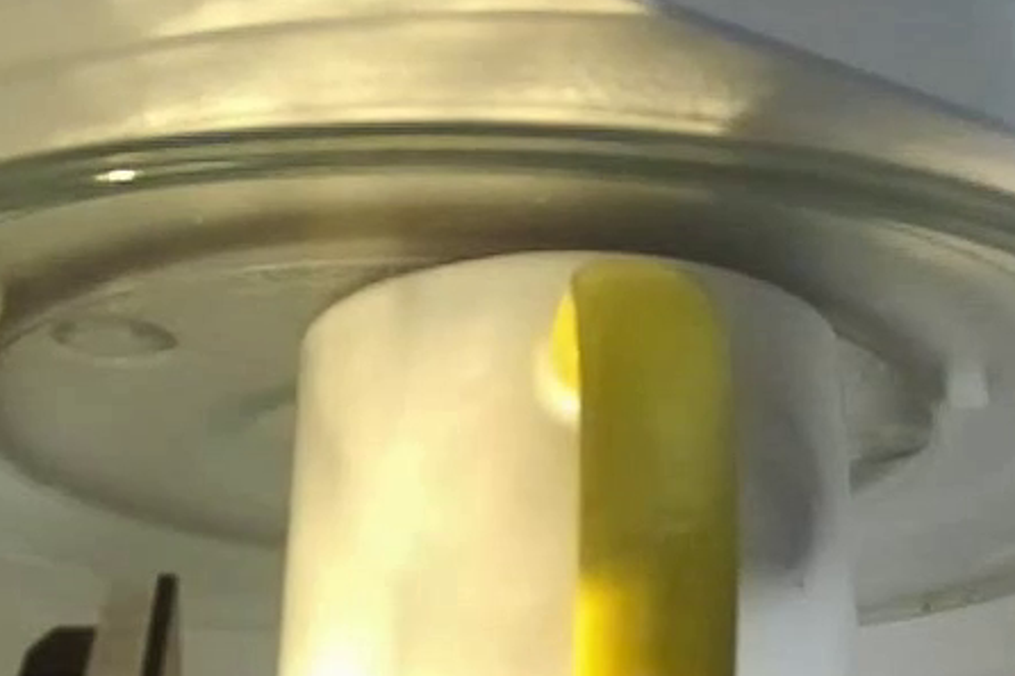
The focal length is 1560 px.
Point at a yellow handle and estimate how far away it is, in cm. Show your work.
Location: (656, 602)
Opposite edges: (574, 608), (738, 606)
Span in pixels = √((738 − 574)² + (608 − 606)²) = 164 px
Physical span ≈ 1.7 cm
Depth = focal length × physical span / span in pixels = 1560 × 1.7 / 164 = 16.2 cm
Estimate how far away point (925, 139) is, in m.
0.19
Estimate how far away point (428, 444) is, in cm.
20.2
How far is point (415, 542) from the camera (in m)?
0.20
